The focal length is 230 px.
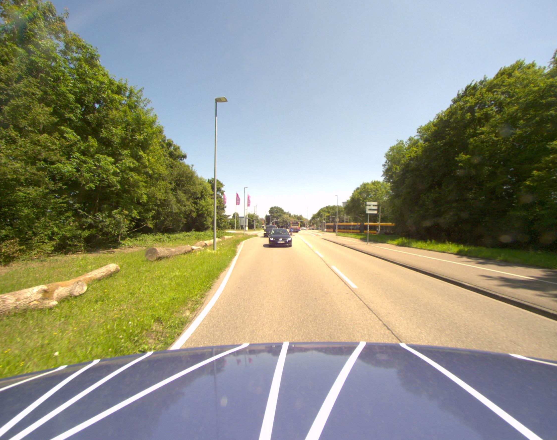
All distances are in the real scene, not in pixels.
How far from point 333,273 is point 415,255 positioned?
8.31 metres

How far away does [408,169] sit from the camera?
33412 millimetres

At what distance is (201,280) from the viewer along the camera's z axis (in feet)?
21.1

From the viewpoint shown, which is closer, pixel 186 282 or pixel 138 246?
pixel 186 282

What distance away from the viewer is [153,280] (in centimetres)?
616

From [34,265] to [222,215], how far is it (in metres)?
26.4

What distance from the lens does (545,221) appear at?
516 inches

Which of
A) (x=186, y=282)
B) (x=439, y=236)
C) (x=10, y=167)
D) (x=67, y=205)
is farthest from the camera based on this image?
(x=439, y=236)

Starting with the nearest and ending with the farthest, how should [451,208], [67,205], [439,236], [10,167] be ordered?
[10,167] → [67,205] → [451,208] → [439,236]

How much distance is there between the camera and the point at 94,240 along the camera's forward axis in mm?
14299

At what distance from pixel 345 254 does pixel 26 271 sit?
14.7 metres

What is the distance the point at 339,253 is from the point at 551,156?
50.4 feet

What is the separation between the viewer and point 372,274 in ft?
27.2

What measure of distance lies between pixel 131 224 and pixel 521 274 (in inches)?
691

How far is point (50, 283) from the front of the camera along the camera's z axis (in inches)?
243

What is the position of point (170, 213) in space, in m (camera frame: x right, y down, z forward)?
(-11.29, -0.58, 24.31)

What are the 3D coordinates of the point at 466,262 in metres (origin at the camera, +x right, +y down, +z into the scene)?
(9.11, 2.07, 10.54)

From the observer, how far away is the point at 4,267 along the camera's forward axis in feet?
27.6

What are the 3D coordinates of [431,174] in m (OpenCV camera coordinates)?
(17.09, -4.99, 24.83)

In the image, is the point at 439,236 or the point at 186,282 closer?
the point at 186,282

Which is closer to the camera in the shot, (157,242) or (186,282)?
(186,282)

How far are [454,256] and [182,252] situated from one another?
1476 cm

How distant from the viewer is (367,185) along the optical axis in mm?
79398
